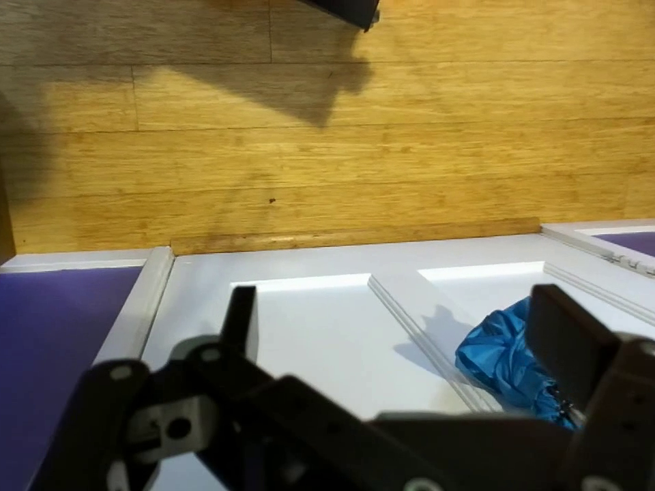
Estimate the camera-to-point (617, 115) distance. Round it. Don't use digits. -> one hundred twenty-seven centimetres
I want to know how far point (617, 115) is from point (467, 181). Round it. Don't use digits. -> forty centimetres
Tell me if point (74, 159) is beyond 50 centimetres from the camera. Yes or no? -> yes
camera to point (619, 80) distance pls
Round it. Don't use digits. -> one hundred twenty-five centimetres
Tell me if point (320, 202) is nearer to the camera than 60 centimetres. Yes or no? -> no
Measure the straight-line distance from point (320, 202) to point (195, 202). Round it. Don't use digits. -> twenty-nine centimetres
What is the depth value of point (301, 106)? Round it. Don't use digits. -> one hundred twelve centimetres
